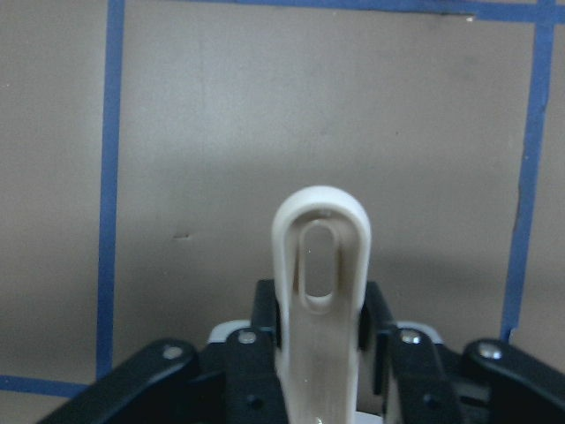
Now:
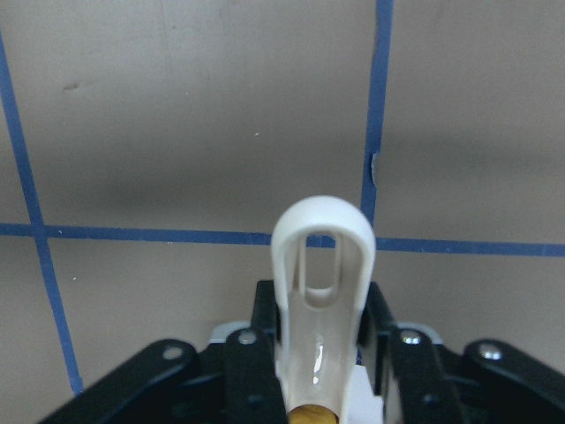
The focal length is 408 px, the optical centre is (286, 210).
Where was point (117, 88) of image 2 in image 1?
[234, 241]
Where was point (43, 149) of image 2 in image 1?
[135, 299]
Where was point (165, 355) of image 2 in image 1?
on the gripper
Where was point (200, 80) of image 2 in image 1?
[327, 239]
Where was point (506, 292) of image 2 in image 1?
out of view
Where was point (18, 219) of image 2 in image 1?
[84, 377]
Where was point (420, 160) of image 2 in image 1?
out of view
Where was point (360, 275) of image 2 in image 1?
moved
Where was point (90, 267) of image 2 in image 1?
out of view
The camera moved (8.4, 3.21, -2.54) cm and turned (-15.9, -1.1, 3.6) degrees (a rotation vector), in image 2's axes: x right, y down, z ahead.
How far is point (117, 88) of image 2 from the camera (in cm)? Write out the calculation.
Match in image 1: (234, 241)
Lens distortion: small
With the camera's turn undone = (234, 241) rotated by (15.9, 1.1, -3.6) degrees = (240, 130)
Disparity in x = 240 − 117 = 123 px
Pixels from centre = 240 − 286 = -46 px
Depth = (focal length × move right − pixels from centre × move ahead) ÷ disparity = (408 × 8.4 − (-46) × (-2.54)) ÷ 123 = (3427.2 − 116.84) ÷ 123 = 3310.36 ÷ 123 = 26.9 cm
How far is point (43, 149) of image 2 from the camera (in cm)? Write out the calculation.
Match in image 1: (135, 299)
Lens distortion: small
With the camera's turn undone = (135, 299) rotated by (15.9, 1.1, -3.6) degrees = (150, 193)
Disparity in x = 150 − 43 = 107 px
Pixels from centre = 150 − 286 = -136 px
Depth = (focal length × move right − pixels from centre × move ahead) ÷ disparity = (408 × 8.4 − (-136) × (-2.54)) ÷ 107 = (3427.2 − 345.44) ÷ 107 = 3081.76 ÷ 107 = 28.8 cm
